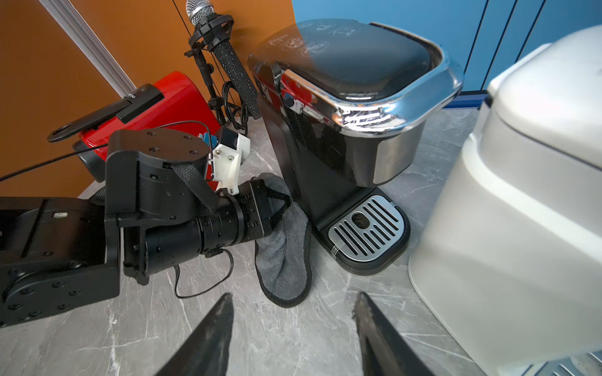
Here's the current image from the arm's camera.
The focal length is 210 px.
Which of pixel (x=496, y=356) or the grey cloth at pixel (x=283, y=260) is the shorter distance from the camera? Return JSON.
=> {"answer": "pixel (x=496, y=356)"}
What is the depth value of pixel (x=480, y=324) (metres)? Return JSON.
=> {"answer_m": 0.171}
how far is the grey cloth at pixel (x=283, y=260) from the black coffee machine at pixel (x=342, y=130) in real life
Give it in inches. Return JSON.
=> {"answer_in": 8.4}
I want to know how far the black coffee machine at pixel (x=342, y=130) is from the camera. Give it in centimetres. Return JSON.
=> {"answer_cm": 14.3}
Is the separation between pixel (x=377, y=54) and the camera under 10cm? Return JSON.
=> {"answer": false}
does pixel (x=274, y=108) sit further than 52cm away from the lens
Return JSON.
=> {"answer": false}
